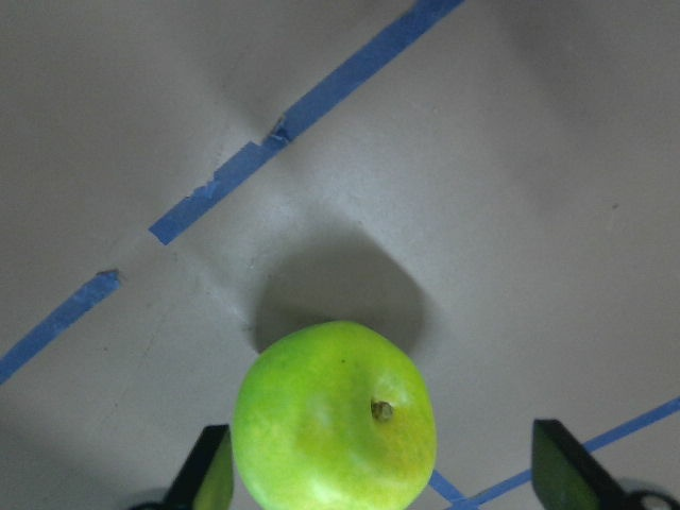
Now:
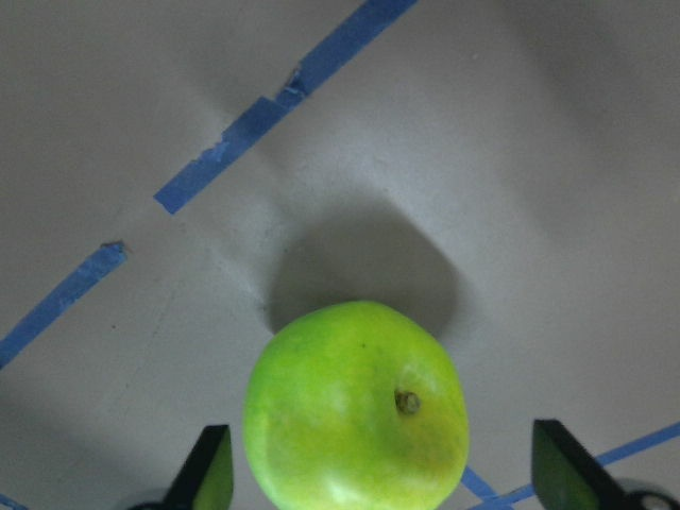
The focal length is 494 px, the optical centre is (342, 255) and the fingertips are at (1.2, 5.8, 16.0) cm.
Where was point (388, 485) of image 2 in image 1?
[366, 484]
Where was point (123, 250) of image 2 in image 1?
[118, 277]
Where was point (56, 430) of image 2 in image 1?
[44, 450]
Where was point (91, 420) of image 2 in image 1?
[80, 439]
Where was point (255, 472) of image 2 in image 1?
[245, 479]
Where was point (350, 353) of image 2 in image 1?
[331, 368]
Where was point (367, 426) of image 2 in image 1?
[346, 432]
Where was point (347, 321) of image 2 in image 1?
[328, 339]
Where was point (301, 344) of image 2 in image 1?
[287, 361]
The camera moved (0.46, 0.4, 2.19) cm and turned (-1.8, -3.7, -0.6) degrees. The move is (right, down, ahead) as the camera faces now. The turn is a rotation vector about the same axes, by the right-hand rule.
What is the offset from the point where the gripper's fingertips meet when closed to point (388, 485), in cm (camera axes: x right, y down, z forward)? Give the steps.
Match in image 1: (366, 484)
Lens distortion: small
Without the rotation = (366, 484) rotated by (1.8, 3.7, 0.6) degrees = (395, 467)
Shift in y = 467 − 485 = -18 px
Pixels from centre = 467 − 255 = 212 px
Depth = (focal length × move down − pixels from centre × move ahead) ÷ shift = (494 × 0.4 − 212 × 2.19) ÷ (-18) = (197.6 − 464.28) ÷ (-18) = -266.68 ÷ (-18) = 14.8 cm
Right of the camera = (x − centre x) × depth ÷ focal length = (388 − 342) × 14.8 ÷ 494 = 1.4 cm
Down from the camera = (y − centre y) × depth ÷ focal length = (485 − 255) × 14.8 ÷ 494 = 6.9 cm
From the fingertips = (right, down, depth) − fingertips = (1.4, 6.9, 14.8) − (1.2, 5.8, 16.0) = (0.2, 1.1, -1.2) cm
If I closed now, would that point be between the fingertips? yes
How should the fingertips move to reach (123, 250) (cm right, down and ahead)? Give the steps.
Match in image 1: (118, 277)
Lens distortion: small
Without the rotation = (118, 277) rotated by (1.8, 3.7, 0.6) degrees = (155, 259)
Shift in x = 155 − 123 = 32 px
Pixels from centre = 155 − 342 = -187 px
Depth = (focal length × move right − pixels from centre × move ahead) ÷ shift = (494 × 0.46 − (-187) × 2.19) ÷ 32 = (227.24 − (-409.53)) ÷ 32 = 636.77 ÷ 32 = 19.9 cm
Right of the camera = (x − centre x) × depth ÷ focal length = (123 − 342) × 19.9 ÷ 494 = -8.8 cm
Down from the camera = (y − centre y) × depth ÷ focal length = (250 − 255) × 19.9 ÷ 494 = -0.2 cm
From the fingertips = (right, down, depth) − fingertips = (-8.8, -0.2, 19.9) − (1.2, 5.8, 16.0) = (-10.0, -6.0, 3.9) cm
If I closed now, would that point be between the fingertips? no
